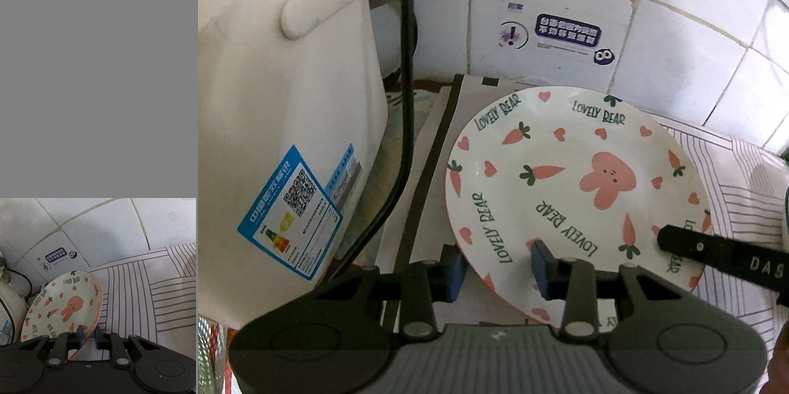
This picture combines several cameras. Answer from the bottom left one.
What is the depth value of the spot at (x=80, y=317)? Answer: 7.0 inches
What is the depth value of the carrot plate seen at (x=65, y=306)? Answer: 8.8 inches
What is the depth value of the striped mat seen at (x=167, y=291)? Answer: 5.8 inches
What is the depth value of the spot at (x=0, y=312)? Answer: 8.3 inches
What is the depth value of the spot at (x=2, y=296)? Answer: 8.9 inches
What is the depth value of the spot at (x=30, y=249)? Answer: 9.6 inches
